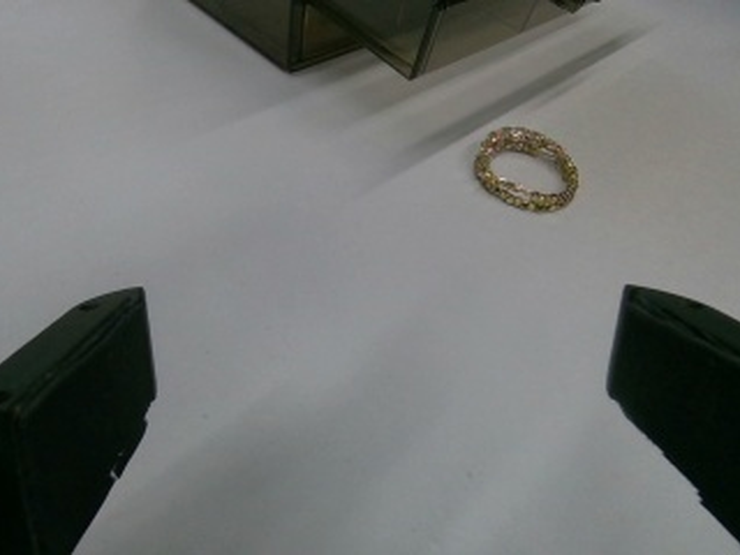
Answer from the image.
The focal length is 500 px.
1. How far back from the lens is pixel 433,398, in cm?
Approx. 15 centimeters
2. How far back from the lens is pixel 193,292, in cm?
Approx. 16 centimeters
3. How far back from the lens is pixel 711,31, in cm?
Approx. 37 centimeters
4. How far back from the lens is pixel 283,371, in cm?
Approx. 15 centimeters
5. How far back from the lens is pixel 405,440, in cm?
Approx. 14 centimeters
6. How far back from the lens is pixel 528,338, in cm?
Approx. 17 centimeters
